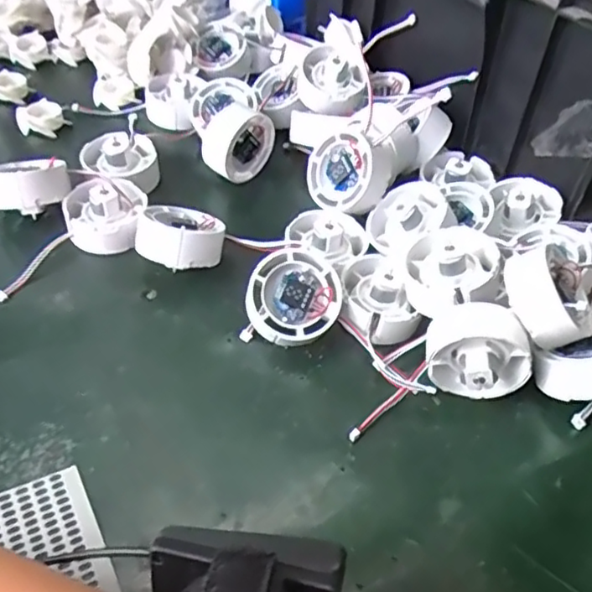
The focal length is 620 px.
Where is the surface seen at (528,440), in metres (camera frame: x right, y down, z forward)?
(0.126, 0.078, 0.334)

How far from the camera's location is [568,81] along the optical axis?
41.6 centimetres

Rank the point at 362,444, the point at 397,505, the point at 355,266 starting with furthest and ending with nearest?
the point at 355,266, the point at 362,444, the point at 397,505

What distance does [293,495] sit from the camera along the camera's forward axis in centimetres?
30.5

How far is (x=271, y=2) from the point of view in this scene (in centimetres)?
59.8

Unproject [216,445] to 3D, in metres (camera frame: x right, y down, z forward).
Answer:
(-0.042, 0.079, 0.326)

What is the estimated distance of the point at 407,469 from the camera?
31.8 cm

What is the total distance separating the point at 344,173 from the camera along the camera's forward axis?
416 millimetres

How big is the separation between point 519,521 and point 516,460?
0.124ft

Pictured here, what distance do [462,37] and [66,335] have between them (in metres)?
0.432

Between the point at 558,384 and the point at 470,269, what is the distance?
7.9cm

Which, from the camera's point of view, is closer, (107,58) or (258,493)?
(258,493)

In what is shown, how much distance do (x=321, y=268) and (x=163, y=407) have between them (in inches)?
4.72

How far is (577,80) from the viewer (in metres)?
0.416

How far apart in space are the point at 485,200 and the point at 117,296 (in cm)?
24.6

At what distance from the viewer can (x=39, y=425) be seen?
0.328 m

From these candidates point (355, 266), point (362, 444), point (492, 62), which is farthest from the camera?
point (492, 62)

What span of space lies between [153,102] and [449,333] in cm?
33.6

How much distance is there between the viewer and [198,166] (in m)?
0.533

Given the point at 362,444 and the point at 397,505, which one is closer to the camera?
the point at 397,505

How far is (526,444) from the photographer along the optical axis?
1.089 ft

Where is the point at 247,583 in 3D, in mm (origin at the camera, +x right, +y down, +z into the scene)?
(-16, 96, 207)

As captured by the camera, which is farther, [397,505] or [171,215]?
[171,215]
